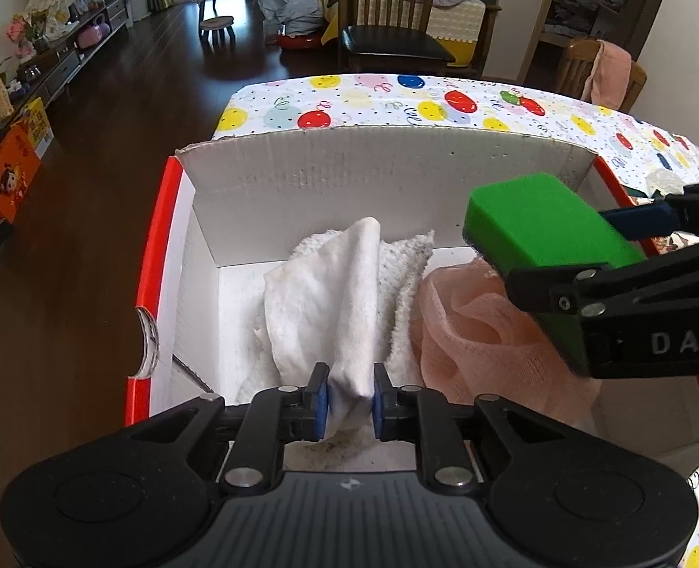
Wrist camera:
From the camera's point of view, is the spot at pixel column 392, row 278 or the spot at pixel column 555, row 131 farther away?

the spot at pixel column 555, row 131

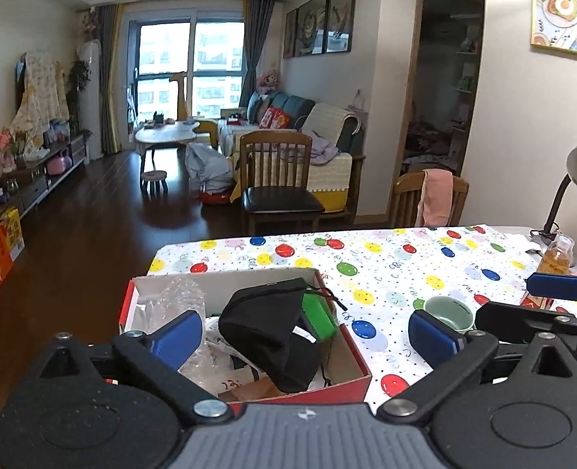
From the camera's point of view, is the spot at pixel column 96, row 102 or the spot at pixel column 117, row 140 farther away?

the spot at pixel column 117, row 140

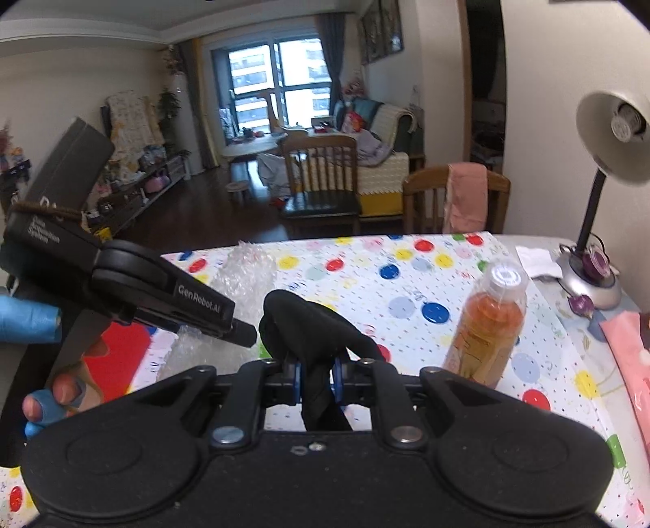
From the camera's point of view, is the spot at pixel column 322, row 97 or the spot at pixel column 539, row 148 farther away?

the spot at pixel column 322, row 97

